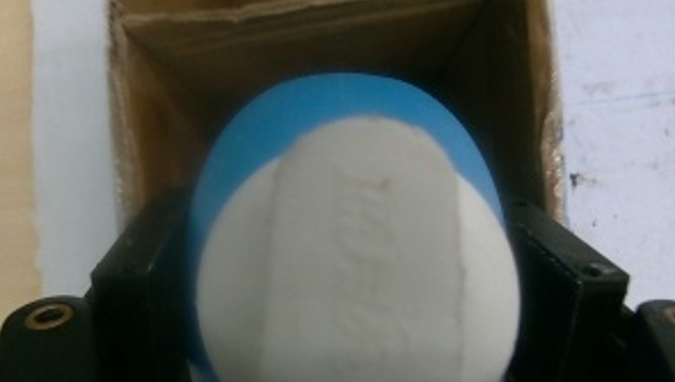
<question>Identify whichever of the box at column 314, row 24 and the surface at column 287, row 248 lies farther from the camera.
1: the surface at column 287, row 248
2: the box at column 314, row 24</question>
<answer>2</answer>
<question>Not the pixel distance, the real one: how far is the surface at column 110, row 204 from the box at column 314, row 24?
1: 0.360m
2: 0.128m
3: 0.604m
4: 0.214m</question>
<answer>4</answer>
<question>Give the 3D distance separating the surface at column 46, row 8 and the surface at column 522, row 156.
1: 0.501m
2: 0.315m
3: 0.797m</question>
<answer>2</answer>
<question>0.048m — is the surface at column 522, row 156 closer than that to the camera?
1: Yes
2: No</question>
<answer>2</answer>
<question>please estimate depth for the surface at column 69, row 289
1: 0.173m
2: 0.467m
3: 0.284m
4: 0.769m</question>
<answer>3</answer>
<question>Taking the surface at column 145, row 367 as the reference, how far behind it is the surface at column 46, row 8 in depth?
1: 0.226m
2: 0.151m</question>
<answer>1</answer>
<question>How far away does the surface at column 110, row 204 sit from the point where this was shot?
1: 0.183m
2: 0.287m</question>
<answer>2</answer>
